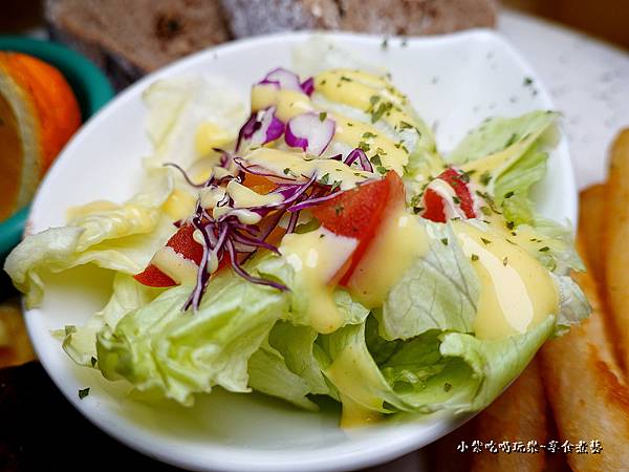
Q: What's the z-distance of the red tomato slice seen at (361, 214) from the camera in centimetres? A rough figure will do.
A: 25 centimetres
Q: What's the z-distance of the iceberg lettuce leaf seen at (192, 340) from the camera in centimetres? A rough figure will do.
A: 24 centimetres
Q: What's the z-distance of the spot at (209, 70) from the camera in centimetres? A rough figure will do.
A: 36 centimetres
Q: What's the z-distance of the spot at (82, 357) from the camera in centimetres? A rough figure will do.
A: 26 centimetres
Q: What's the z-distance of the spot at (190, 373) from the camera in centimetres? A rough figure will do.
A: 24 centimetres
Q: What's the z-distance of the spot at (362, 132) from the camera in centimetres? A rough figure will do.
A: 29 centimetres
